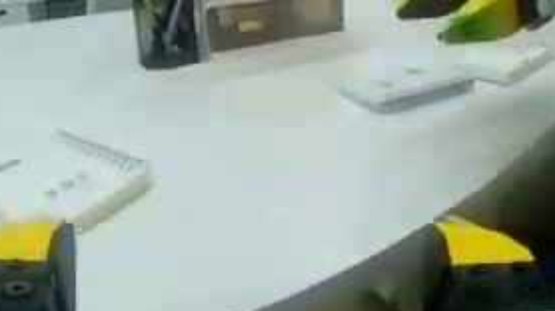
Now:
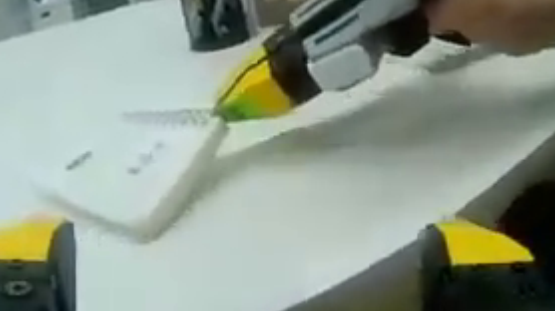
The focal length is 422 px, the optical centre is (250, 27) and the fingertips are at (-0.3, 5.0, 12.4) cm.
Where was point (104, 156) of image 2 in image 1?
[43, 160]
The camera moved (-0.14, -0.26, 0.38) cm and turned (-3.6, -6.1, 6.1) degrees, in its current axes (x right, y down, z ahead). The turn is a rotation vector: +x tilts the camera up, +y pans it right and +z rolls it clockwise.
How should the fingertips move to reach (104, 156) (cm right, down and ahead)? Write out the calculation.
In image 1: (43, 160)
Lens distortion: too large to triangulate
Depth by eye ≈ 25.3 cm
Right of the camera ≈ -9.4 cm
Down from the camera ≈ 8.3 cm
From the fingertips = (right, down, depth) - fingertips = (-9.4, 8.3, 25.3) - (-0.3, 5.0, 12.4) = (-9.1, 3.3, 12.9) cm
Between the fingers? no
